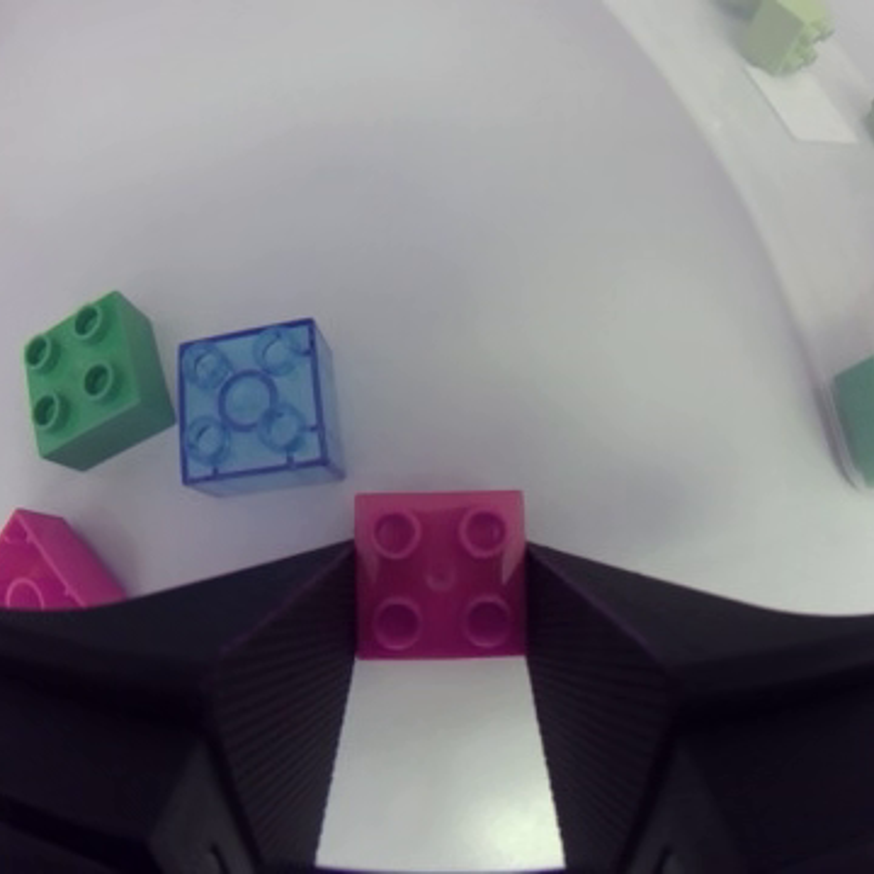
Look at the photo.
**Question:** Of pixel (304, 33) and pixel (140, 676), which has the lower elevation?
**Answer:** pixel (304, 33)

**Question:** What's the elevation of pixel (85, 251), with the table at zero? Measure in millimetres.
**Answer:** 0 mm

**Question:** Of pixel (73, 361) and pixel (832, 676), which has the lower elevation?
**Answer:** pixel (73, 361)

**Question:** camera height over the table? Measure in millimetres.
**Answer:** 120 mm

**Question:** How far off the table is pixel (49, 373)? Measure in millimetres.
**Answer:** 18 mm

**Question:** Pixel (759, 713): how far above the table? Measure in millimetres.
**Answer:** 79 mm

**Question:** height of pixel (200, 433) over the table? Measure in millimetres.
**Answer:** 18 mm

